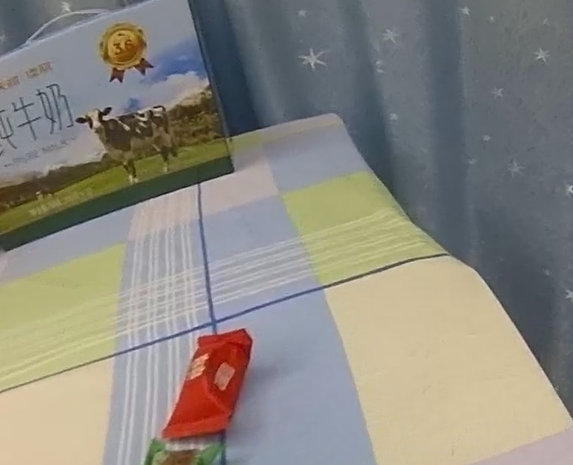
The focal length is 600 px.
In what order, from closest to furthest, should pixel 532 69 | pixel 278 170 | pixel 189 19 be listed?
1. pixel 189 19
2. pixel 278 170
3. pixel 532 69

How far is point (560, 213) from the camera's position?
794 millimetres

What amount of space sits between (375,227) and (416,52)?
0.374 meters

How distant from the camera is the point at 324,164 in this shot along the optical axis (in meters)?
0.611

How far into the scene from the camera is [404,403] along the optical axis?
30.0 centimetres

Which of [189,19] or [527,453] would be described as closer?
[527,453]

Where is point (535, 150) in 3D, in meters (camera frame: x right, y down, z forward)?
(0.327, -0.123, 0.769)

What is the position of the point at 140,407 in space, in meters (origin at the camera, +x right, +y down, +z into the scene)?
(-0.090, 0.102, 0.349)

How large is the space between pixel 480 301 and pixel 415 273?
53 millimetres

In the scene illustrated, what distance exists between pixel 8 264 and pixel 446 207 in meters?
0.579

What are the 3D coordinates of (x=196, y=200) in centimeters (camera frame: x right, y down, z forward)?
(-9.0, -3.4, 60.5)

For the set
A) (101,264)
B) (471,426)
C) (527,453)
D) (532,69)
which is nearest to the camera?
(527,453)

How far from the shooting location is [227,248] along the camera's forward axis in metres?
0.490

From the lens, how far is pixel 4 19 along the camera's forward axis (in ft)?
2.744

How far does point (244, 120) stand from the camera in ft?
2.686

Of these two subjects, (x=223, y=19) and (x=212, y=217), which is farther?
(x=223, y=19)

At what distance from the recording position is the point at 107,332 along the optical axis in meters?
0.428

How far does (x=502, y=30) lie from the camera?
2.331 feet

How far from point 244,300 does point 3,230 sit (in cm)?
35.7

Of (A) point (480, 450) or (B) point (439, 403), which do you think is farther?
(B) point (439, 403)

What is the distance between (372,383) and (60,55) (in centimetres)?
45.8

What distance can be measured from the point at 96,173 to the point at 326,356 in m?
0.380

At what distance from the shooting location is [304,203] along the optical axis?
1.747ft
